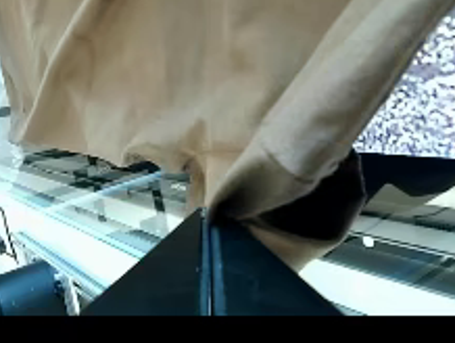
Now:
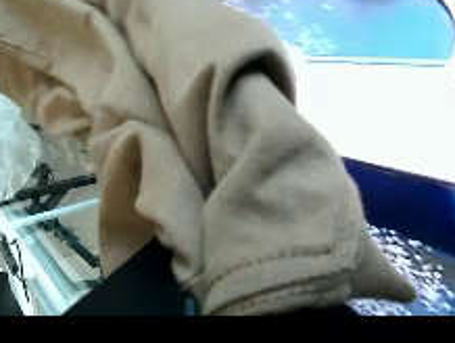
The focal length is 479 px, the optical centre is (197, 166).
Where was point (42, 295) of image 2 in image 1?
[31, 240]
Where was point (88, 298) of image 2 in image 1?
on the gripper
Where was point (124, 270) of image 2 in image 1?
on the gripper
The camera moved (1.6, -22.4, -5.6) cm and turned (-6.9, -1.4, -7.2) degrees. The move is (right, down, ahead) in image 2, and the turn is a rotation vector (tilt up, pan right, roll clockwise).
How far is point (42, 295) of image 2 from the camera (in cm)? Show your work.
Match in image 1: (31, 240)
Lens distortion: small
Corrected for the turn = (31, 240) rotated by (6.9, 1.4, 7.2) degrees = (41, 161)
Shift in y = 161 - 295 = -134 px
Pixels from centre = 161 - 166 = -5 px
Depth = (focal length * move down - pixels from centre * move ahead) / shift = (479 * (-22.4) - (-5) * (-5.6)) / (-134) = (-10729.6 - 28) / (-134) = -10757.6 / (-134) = 80.3 cm
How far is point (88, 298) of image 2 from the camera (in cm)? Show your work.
Match in image 1: it moves with the camera, so can't triangulate
Depth by eye ≈ 10.3 cm
